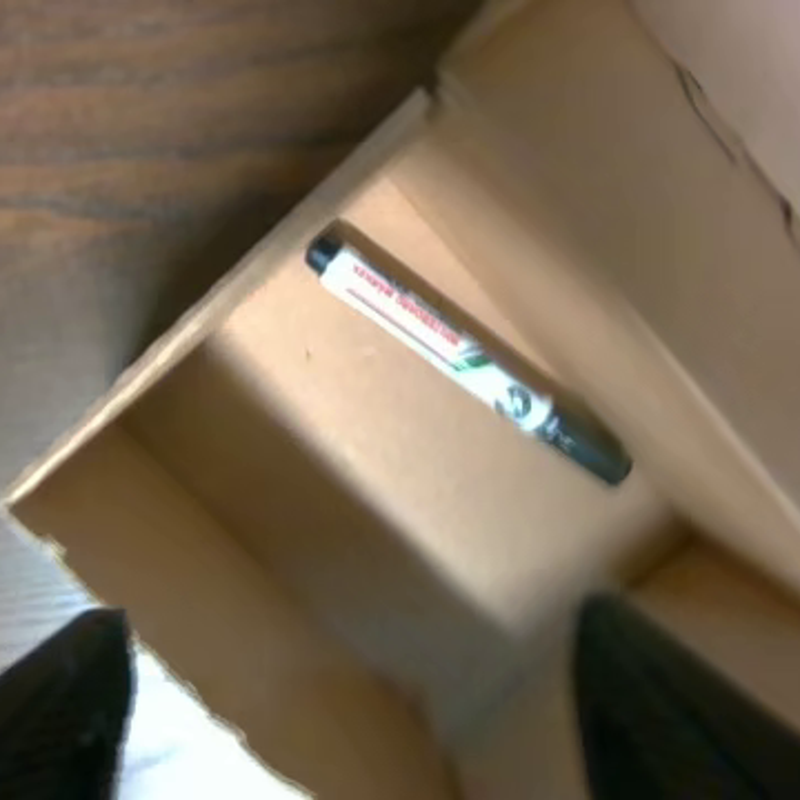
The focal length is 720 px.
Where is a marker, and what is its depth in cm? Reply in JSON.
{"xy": [392, 307], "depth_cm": 26.1}
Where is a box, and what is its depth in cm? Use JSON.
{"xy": [347, 545], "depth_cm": 27.7}
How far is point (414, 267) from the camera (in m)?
0.26
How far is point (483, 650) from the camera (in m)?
0.29
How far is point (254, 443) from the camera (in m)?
0.27
